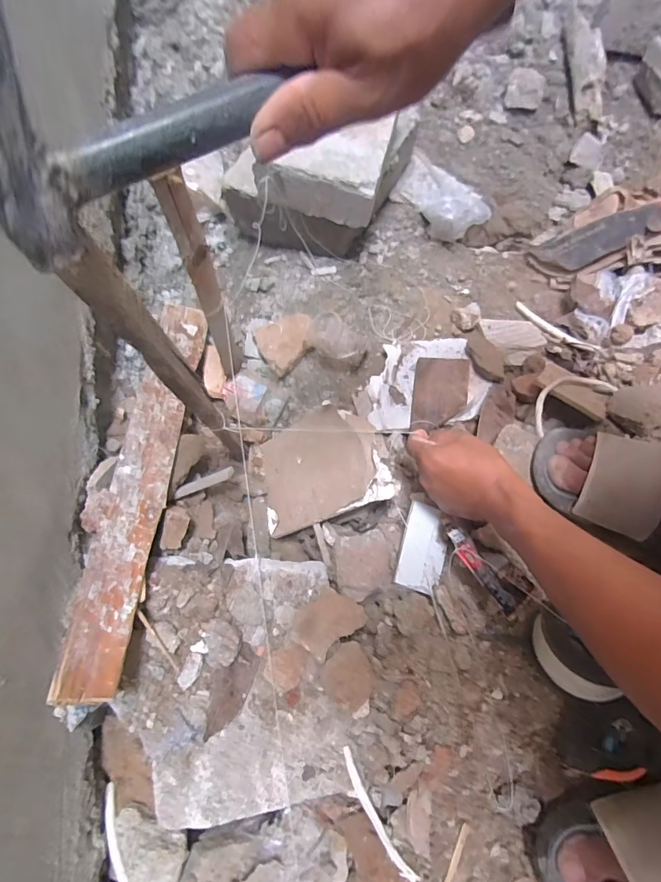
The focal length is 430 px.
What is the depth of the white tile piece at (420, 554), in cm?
46.0
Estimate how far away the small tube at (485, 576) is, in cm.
41.7
